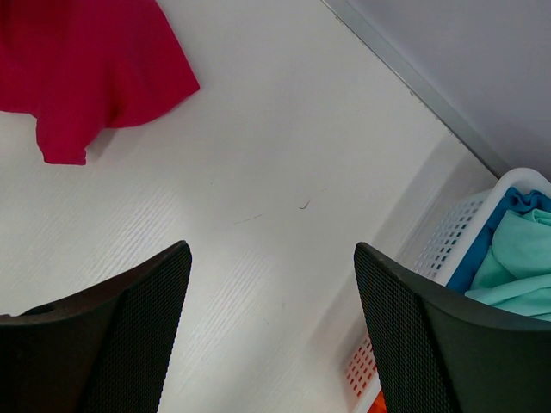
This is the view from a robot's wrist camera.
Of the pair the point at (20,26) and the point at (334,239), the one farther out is the point at (334,239).
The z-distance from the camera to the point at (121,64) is 0.295 m.
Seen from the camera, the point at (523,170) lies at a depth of 0.338 m.
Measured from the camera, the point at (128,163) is 0.354 m away.
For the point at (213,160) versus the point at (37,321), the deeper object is the point at (213,160).
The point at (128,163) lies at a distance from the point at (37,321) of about 0.319 m.
